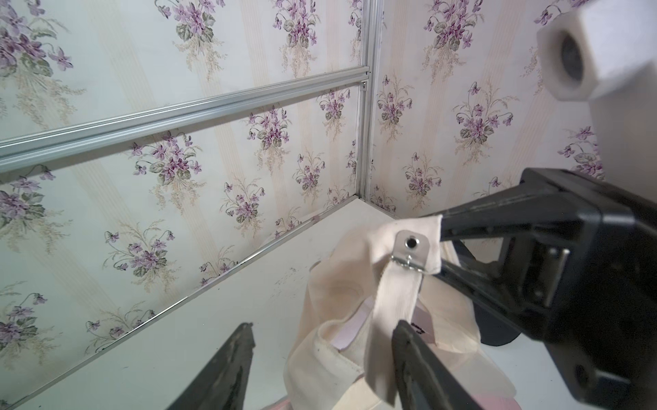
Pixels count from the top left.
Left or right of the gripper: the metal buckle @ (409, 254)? In the photo, the metal buckle @ (409, 254) is found to the right of the gripper.
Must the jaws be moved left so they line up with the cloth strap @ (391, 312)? No.
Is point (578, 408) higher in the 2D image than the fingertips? No.
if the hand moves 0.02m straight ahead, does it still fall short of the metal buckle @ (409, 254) Yes.
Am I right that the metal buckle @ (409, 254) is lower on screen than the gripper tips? No.
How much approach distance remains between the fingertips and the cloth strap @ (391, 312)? Depth-wise, along the approach, the cloth strap @ (391, 312) lies in front of the fingers by 1.1cm.
